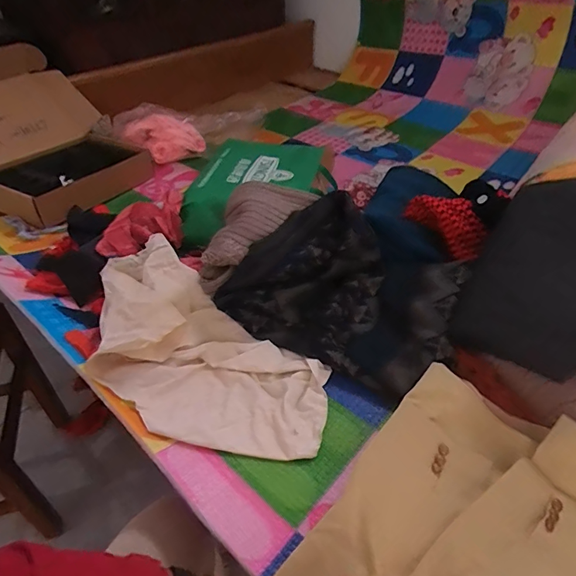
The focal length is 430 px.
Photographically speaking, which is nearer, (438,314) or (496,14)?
(438,314)

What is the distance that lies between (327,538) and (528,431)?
32.5 centimetres

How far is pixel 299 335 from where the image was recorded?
754 mm

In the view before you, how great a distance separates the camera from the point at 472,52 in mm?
1630

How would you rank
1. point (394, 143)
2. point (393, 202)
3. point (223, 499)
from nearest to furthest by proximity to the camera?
point (223, 499)
point (393, 202)
point (394, 143)

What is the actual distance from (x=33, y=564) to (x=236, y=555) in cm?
26.9

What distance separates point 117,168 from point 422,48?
132.4cm

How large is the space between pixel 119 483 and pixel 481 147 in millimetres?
1496

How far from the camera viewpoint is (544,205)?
2.278 feet

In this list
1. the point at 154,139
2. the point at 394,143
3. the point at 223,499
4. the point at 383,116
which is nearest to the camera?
the point at 223,499

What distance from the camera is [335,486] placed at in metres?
0.575

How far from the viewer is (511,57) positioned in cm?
155.0

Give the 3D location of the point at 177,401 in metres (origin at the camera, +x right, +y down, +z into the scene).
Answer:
(-0.171, 0.176, 0.663)

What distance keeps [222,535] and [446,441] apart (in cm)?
32.1

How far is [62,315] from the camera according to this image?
77.8 centimetres

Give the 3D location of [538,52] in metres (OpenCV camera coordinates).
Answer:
(0.870, -0.817, 1.490)

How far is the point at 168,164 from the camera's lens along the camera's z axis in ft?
4.266

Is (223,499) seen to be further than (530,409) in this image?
No

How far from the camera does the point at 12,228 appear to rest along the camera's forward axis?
102.2cm

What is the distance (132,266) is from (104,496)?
2.148 feet

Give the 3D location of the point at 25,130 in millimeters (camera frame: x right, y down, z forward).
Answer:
(-729, -436, 1193)

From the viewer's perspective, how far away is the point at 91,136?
1314 mm

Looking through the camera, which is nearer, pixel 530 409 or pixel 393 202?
pixel 530 409
